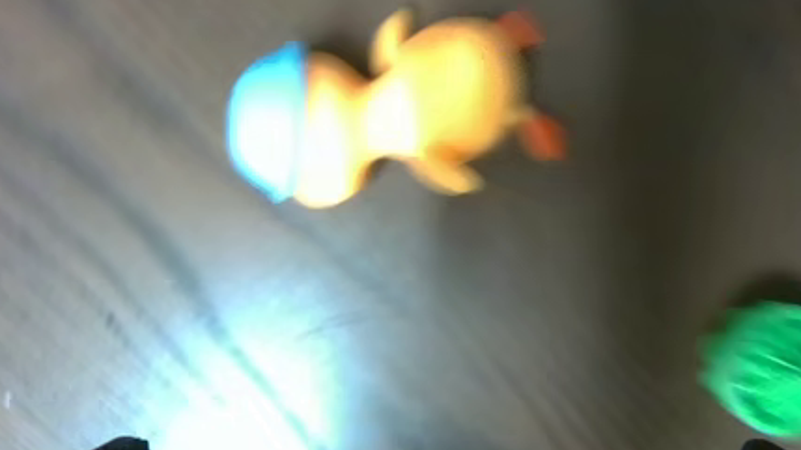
What's the real length of the blue cap located at x=267, y=120, longest dimension in inches? 1.9 inches.
What's the z-distance of the blue cap located at x=267, y=120 from the camera in inches? 8.1 inches.
Find the depth of the ball located at x=781, y=366. Give it in inches. 9.2 inches.
